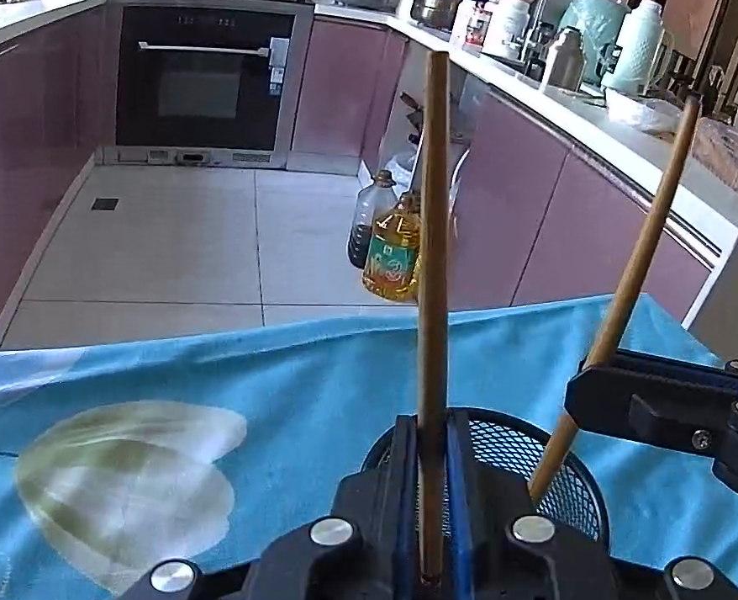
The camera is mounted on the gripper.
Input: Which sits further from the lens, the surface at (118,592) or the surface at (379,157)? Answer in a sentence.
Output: The surface at (379,157) is more distant.
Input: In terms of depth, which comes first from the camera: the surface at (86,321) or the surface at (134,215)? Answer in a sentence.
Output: It's the surface at (86,321).
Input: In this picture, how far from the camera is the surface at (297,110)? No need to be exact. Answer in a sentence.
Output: That's 2.2 meters.
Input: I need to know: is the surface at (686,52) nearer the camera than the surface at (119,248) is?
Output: no
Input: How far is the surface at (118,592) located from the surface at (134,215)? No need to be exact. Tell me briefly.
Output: Around 1.9 meters, point to point.
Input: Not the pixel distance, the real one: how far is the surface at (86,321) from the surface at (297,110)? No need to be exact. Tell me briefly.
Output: About 1.4 meters, straight-line.
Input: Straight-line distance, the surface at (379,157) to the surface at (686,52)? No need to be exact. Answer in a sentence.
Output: It's about 2.7 meters.
